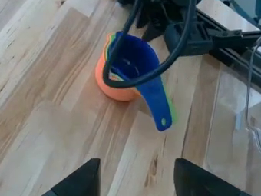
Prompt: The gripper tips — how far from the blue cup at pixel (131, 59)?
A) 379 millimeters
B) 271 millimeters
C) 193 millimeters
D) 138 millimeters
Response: B

